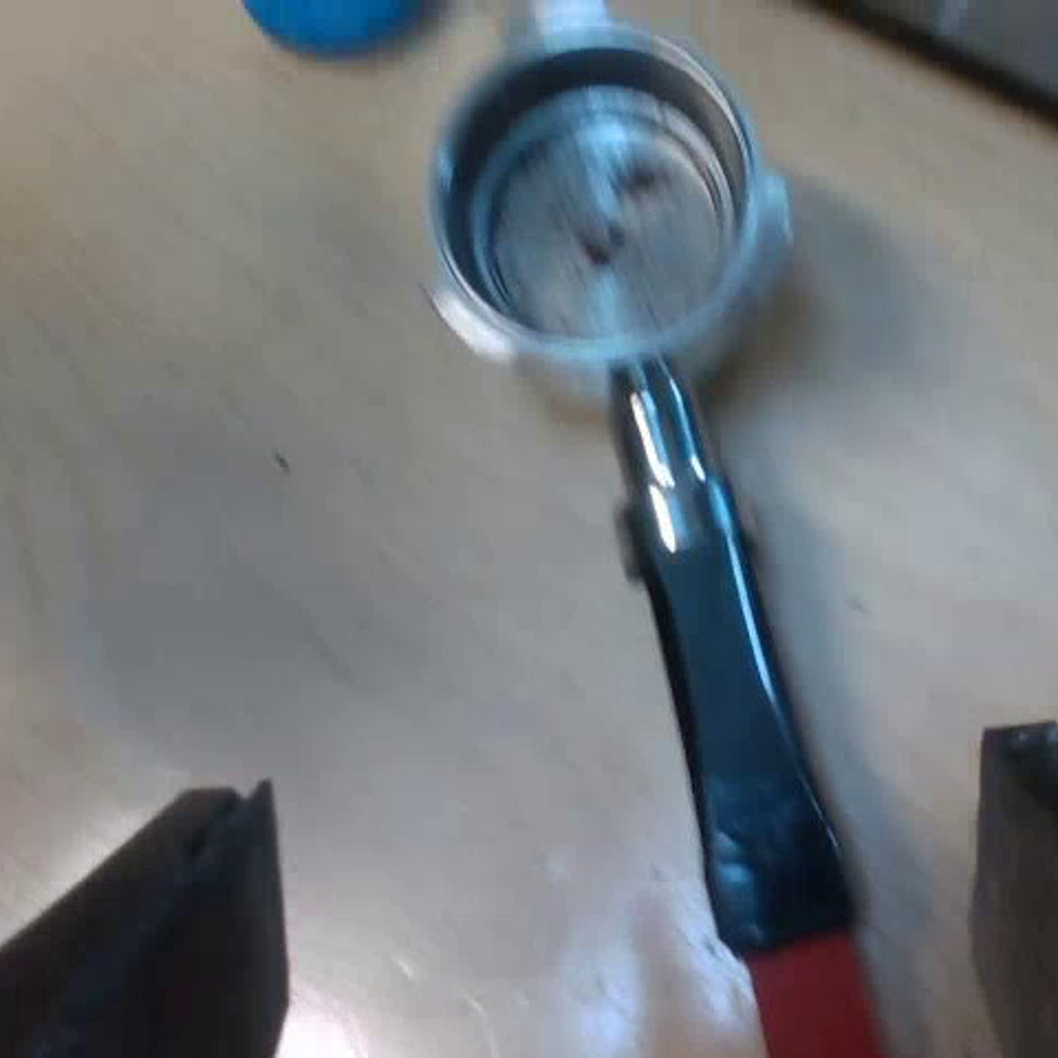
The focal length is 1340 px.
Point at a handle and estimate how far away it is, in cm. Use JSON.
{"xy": [779, 891], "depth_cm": 22.2}
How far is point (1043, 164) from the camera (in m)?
0.27
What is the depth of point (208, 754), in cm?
26.2
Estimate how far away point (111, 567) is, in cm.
27.1
